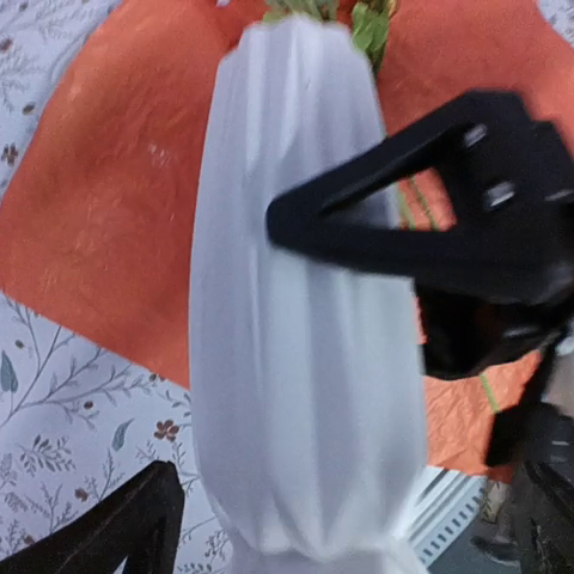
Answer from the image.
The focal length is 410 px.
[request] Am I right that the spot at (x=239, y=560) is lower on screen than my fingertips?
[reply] Yes.
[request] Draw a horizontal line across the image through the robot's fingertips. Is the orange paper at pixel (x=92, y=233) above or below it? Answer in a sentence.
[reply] In the image, the orange paper at pixel (x=92, y=233) is above the robot's fingertips.
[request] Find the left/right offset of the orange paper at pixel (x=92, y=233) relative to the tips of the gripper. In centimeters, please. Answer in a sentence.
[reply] In the left-right direction, the orange paper at pixel (x=92, y=233) is displaced from the claw by 18.1 centimeters to the left.
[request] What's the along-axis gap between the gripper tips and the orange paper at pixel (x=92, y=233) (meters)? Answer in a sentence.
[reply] The gripper's remaining advance to be level with the orange paper at pixel (x=92, y=233) is 0.179 meters.
